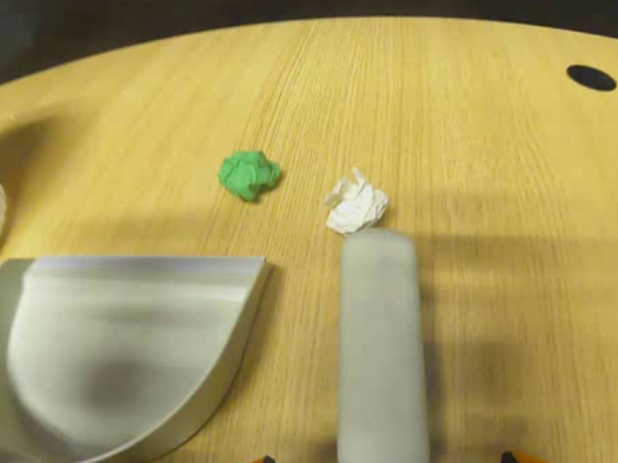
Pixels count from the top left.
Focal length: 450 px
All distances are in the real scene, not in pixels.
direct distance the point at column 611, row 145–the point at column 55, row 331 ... 46 cm
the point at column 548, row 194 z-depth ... 27 cm
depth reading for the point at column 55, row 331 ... 26 cm
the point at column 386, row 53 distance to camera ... 42 cm
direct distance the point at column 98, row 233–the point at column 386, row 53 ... 33 cm
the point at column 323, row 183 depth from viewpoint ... 31 cm
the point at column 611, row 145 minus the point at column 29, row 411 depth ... 8 cm
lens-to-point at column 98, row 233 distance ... 30 cm
